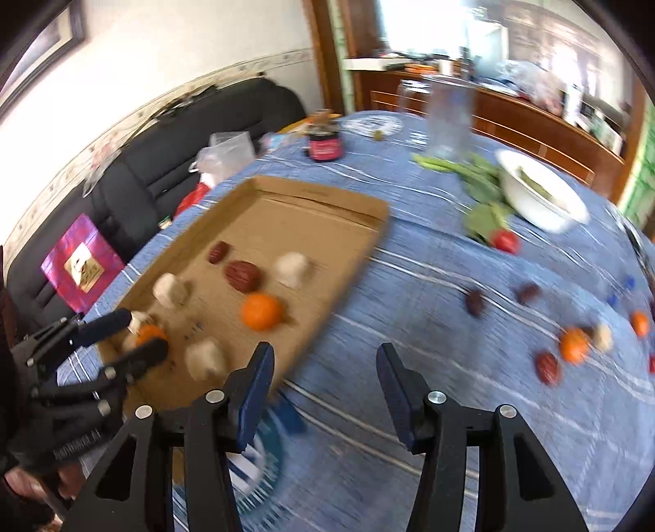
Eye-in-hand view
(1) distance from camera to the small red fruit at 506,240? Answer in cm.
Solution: about 21 cm
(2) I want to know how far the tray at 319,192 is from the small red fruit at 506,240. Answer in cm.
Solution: about 21 cm
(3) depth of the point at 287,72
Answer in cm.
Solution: about 106 cm
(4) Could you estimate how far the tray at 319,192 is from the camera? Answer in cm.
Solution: about 28 cm
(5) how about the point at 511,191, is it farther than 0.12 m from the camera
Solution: yes
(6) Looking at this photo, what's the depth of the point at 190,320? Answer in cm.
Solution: about 23 cm
